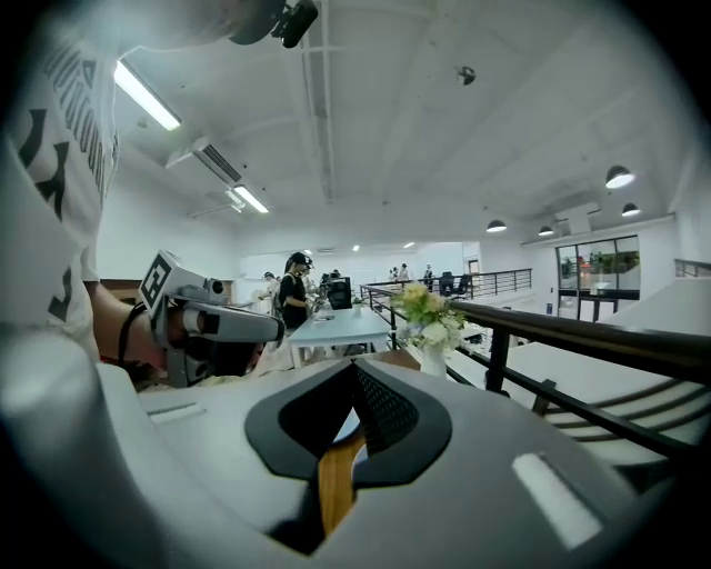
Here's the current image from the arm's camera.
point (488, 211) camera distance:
4.34m
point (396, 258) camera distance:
5.34m
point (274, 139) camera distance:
2.04m
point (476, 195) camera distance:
3.91m
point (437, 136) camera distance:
2.28m
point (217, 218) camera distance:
3.37m
